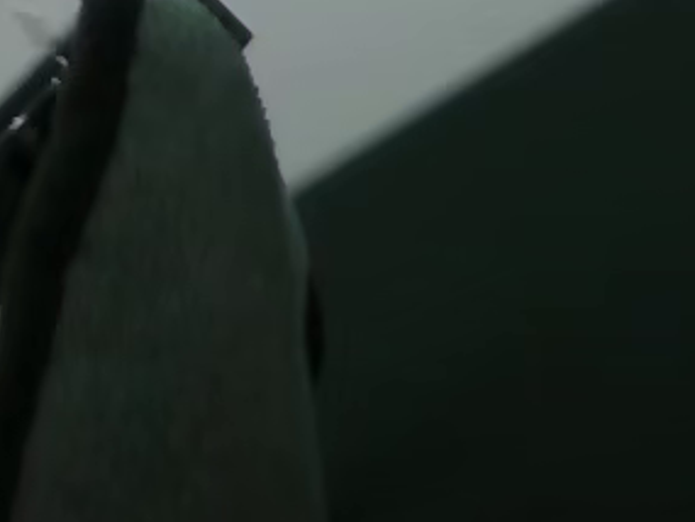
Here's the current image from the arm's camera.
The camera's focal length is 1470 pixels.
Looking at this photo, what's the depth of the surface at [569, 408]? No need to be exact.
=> 483 mm
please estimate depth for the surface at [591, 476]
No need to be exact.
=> 449 mm
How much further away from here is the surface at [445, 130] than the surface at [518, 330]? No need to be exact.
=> 201 mm
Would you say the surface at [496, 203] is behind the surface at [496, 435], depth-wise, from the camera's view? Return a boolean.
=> true
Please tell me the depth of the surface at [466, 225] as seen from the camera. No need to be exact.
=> 634 mm
